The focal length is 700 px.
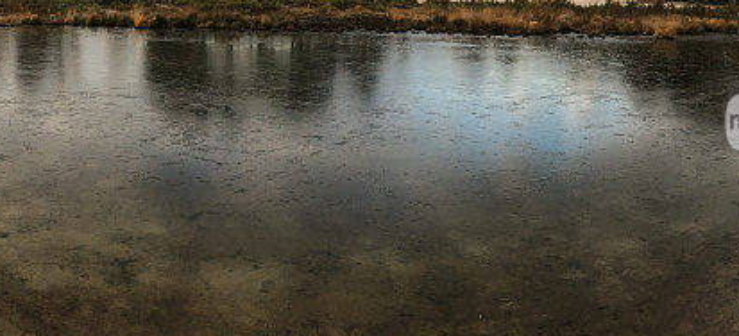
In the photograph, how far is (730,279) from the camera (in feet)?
18.8

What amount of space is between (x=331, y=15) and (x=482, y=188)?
32.8 metres

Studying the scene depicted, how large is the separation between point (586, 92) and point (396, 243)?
33.5 feet

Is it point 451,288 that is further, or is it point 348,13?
point 348,13

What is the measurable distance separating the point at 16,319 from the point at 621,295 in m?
4.42

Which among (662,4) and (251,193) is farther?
(662,4)

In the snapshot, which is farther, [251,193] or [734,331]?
[251,193]

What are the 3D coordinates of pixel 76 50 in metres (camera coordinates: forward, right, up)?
(23.17, -9.49, 3.83)

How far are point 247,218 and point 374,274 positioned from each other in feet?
6.07

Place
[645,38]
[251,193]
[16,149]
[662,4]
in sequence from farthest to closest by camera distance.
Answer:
[662,4]
[645,38]
[16,149]
[251,193]

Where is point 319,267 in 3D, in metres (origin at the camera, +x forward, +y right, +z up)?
(6.01, -0.41, -0.83)

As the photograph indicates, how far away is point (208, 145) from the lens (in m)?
10.2

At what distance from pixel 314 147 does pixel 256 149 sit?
2.62 feet

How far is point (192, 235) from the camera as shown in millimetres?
6731

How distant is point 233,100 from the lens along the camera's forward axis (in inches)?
544

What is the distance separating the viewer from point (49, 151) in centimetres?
978

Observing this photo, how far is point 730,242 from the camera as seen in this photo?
656cm

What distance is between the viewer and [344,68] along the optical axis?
1911 centimetres

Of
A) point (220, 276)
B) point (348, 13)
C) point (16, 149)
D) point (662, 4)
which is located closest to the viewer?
point (220, 276)

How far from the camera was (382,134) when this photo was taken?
35.9 feet

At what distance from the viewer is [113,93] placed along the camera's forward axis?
14.5 m

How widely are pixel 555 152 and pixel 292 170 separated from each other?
3.73 meters

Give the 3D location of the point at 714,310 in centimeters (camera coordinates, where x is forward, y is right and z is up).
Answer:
(521, 258, -106)
